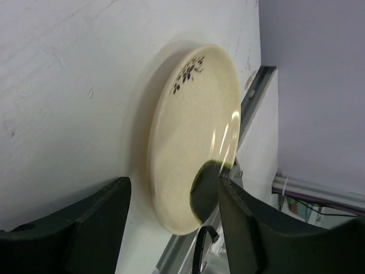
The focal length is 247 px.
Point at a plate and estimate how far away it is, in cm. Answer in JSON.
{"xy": [189, 126], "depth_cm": 19.8}
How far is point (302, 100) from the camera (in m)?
0.418
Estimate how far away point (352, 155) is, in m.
0.455
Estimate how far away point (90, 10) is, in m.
0.106
